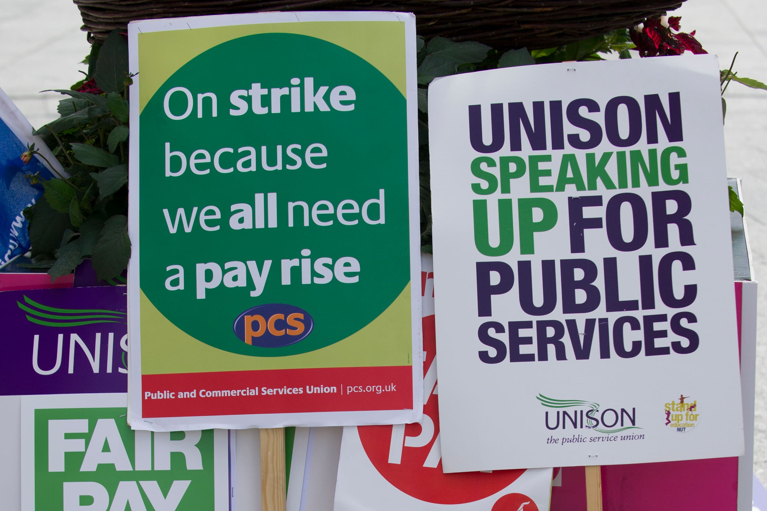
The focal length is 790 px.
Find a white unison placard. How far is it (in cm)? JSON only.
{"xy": [582, 267], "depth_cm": 117.2}
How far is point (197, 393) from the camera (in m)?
1.185
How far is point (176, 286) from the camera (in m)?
1.194
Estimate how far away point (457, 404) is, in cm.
116.9
